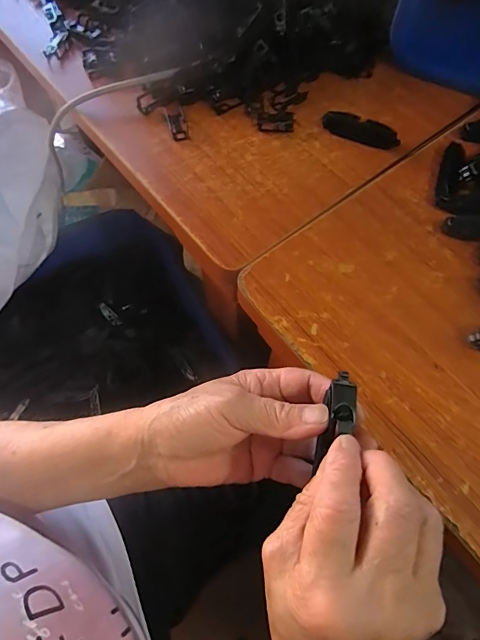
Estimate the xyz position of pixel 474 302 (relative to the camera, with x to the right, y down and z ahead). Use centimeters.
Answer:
(20.4, -1.5, 35.3)

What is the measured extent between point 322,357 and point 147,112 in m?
0.335

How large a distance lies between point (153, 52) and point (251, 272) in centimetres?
29.7

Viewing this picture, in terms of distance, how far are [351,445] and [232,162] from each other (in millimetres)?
311

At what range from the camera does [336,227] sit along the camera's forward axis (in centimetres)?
38.5

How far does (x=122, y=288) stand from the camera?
0.803 meters

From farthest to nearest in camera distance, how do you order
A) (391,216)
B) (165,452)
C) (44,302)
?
(44,302) > (391,216) > (165,452)

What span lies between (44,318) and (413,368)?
679 millimetres

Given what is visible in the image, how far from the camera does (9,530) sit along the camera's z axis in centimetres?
25.6

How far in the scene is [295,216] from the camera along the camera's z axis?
1.279ft

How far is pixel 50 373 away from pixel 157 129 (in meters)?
0.516

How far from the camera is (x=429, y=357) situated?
1.082 feet

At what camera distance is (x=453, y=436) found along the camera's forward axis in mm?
304

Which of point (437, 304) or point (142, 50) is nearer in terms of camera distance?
point (437, 304)

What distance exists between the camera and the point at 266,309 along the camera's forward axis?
0.346m

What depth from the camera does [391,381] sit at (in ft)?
1.054

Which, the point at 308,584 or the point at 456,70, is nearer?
the point at 308,584

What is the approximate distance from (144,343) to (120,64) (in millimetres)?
493

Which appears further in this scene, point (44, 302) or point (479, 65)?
point (44, 302)

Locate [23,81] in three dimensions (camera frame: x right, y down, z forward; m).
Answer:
(-0.626, -0.690, 1.171)

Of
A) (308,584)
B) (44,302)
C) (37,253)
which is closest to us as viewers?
(308,584)

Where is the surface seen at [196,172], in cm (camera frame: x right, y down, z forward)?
(-4.4, -15.1, 41.1)

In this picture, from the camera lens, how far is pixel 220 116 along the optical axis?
44.8 centimetres
